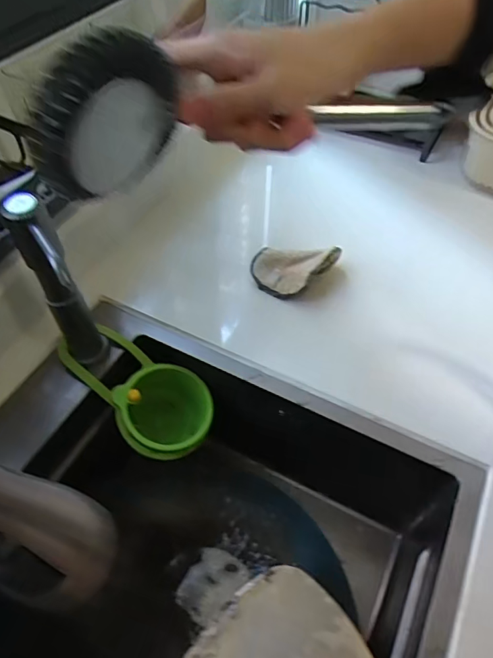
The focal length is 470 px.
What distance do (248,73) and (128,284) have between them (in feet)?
1.840

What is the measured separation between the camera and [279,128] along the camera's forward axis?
293 millimetres

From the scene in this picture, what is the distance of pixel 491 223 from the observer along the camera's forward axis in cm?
72.6

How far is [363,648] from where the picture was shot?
24.0 cm

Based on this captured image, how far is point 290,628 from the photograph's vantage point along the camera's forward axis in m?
0.243

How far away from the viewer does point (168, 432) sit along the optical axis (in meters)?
0.596

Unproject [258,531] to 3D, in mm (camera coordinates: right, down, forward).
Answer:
(16, 251, 579)

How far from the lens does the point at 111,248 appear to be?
73.9cm

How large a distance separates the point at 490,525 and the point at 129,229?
60.5cm

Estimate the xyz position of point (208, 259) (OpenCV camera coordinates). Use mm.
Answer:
(-63, -115, 774)

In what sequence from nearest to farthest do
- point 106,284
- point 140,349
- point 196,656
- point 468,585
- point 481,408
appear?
1. point 196,656
2. point 468,585
3. point 481,408
4. point 140,349
5. point 106,284

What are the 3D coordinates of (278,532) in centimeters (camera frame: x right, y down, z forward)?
(3.9, 24.4, 56.2)

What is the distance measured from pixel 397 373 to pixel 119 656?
418mm

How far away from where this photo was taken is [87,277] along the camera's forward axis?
760 millimetres

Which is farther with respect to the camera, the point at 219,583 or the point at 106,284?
the point at 106,284

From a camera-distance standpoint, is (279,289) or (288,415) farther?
(279,289)

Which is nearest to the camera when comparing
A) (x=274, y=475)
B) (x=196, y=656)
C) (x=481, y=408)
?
(x=196, y=656)

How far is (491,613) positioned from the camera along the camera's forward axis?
456 millimetres

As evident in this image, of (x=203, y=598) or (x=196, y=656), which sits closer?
(x=196, y=656)

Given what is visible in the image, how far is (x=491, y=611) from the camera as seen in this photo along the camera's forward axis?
45.7 centimetres

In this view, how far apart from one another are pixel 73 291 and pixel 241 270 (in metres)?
0.363

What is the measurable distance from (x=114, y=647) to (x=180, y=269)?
522 mm
